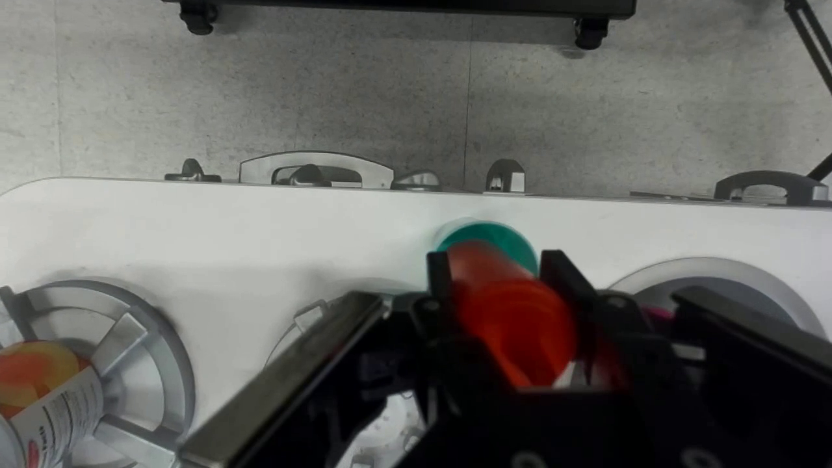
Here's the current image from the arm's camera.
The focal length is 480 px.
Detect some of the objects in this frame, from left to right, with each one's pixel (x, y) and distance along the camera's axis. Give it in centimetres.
1. food can: [51, 397]; 23.0 cm
2. gray round bowl: [653, 285]; 27.3 cm

